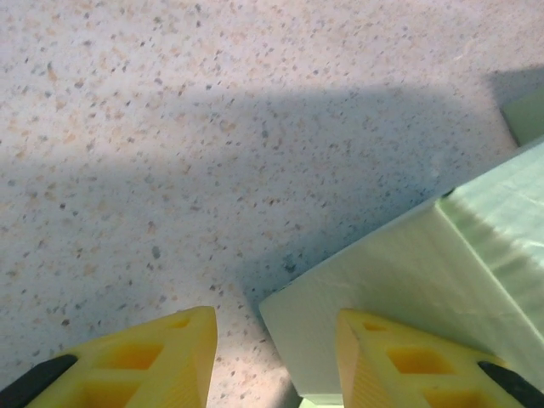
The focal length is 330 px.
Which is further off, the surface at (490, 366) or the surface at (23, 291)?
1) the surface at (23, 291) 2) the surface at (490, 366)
1
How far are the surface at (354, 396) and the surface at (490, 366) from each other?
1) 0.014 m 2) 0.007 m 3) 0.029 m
3
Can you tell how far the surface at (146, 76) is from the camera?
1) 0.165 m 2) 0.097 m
1
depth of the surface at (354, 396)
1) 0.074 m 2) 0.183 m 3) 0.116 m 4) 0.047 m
1
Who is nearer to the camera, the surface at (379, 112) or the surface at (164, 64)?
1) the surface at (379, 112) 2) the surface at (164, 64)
2
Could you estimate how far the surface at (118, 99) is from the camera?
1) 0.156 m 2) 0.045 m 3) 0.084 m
1
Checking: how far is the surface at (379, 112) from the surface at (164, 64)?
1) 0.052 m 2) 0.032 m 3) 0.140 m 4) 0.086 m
3
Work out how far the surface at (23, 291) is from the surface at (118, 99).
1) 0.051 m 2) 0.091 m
2
